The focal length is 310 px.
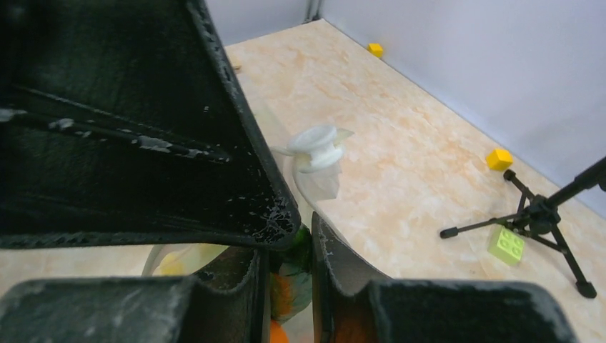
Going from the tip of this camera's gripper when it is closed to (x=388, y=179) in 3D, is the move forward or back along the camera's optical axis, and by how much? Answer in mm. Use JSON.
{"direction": "forward", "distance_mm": 305}

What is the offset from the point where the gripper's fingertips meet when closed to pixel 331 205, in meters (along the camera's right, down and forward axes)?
(0.042, 0.021, 0.260)

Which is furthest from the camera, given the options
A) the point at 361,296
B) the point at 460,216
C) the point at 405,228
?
the point at 460,216

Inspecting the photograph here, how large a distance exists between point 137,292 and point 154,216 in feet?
0.150

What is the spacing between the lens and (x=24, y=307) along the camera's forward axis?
0.031 m

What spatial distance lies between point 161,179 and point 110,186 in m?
0.010

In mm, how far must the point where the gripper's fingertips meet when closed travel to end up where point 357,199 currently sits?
285

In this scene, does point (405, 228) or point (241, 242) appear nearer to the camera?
point (241, 242)

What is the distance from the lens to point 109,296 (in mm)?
32

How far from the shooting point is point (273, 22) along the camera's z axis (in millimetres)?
696

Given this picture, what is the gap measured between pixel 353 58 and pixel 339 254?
2.015ft

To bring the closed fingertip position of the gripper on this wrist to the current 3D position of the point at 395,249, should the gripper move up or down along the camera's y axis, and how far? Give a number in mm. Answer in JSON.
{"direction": "down", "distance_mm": 75}

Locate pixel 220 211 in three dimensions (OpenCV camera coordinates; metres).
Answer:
(-0.022, 0.010, 0.082)

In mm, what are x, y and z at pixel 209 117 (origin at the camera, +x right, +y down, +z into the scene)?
(-22, -13, 71)

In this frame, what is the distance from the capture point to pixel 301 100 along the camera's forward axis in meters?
0.526

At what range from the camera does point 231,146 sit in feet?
0.252

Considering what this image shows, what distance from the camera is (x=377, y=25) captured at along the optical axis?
25.83 inches

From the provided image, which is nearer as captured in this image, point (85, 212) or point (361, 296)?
point (361, 296)

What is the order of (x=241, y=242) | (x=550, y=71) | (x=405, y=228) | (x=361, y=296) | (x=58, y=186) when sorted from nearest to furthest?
(x=361, y=296) → (x=58, y=186) → (x=241, y=242) → (x=405, y=228) → (x=550, y=71)

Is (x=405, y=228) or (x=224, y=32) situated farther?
(x=224, y=32)

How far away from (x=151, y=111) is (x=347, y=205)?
36.5 cm

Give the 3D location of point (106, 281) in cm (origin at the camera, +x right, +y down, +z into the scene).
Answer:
(-2.1, 1.2, 3.3)

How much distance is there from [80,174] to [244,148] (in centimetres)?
3.5

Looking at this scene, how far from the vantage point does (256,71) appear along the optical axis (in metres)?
0.553

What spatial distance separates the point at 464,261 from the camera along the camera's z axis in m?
0.392

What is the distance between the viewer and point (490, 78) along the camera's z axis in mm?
542
